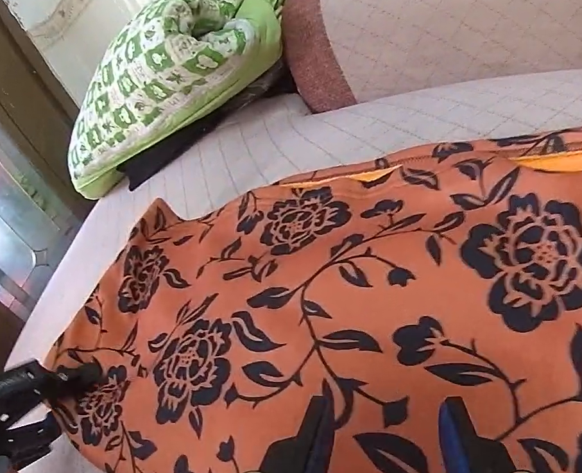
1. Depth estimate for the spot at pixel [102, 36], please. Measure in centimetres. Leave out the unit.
98.6
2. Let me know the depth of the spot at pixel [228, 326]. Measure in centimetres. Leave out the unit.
22.8
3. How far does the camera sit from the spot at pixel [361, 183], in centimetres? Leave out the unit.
28.3
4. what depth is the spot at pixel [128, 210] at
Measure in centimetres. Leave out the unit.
62.2
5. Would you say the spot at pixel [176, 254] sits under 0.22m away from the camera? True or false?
false
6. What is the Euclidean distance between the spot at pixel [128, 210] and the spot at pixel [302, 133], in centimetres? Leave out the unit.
32.5
